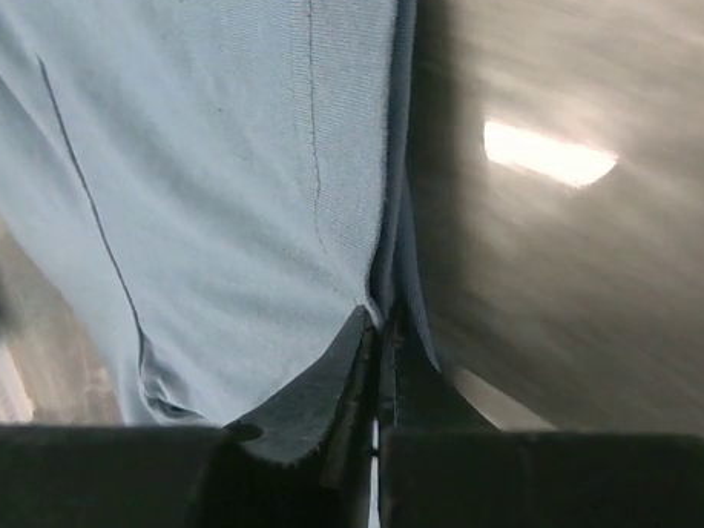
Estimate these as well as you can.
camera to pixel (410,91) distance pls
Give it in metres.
0.122m
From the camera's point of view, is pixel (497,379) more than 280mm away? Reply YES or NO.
NO
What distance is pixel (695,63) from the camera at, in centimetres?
8.1cm
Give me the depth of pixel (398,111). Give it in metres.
0.123m
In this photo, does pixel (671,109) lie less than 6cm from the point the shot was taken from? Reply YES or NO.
NO
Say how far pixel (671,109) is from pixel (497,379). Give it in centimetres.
7.2cm
